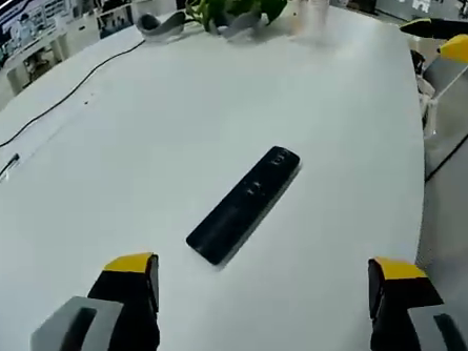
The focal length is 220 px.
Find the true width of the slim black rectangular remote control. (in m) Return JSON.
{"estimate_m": 0.037}
